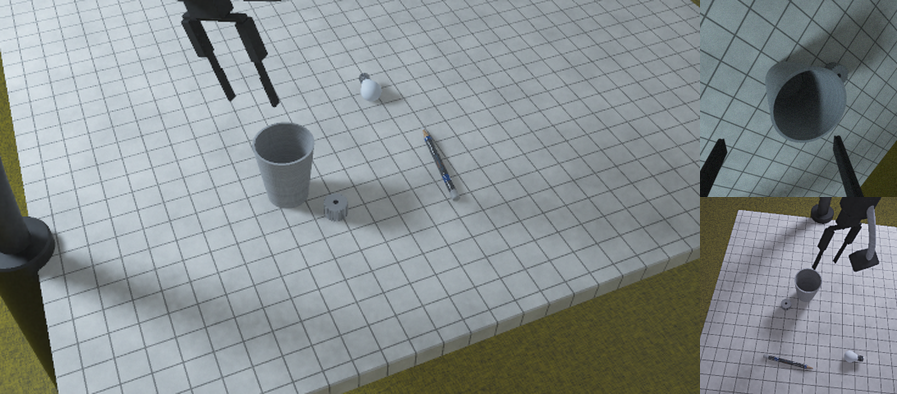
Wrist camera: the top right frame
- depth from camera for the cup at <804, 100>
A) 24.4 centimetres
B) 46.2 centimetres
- A
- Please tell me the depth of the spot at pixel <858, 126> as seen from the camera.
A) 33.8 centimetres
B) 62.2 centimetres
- A
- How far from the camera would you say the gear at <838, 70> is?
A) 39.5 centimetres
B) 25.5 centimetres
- B
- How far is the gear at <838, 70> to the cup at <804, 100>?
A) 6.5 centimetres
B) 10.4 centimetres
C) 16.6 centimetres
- A
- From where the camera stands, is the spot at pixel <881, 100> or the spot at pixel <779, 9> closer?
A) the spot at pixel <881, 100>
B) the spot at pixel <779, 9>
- B
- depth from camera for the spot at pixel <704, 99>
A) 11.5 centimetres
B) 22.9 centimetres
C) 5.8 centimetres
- B
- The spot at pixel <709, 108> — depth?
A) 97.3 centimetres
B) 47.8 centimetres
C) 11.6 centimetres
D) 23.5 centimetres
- D
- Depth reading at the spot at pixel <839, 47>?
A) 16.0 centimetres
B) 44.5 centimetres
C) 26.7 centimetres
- C
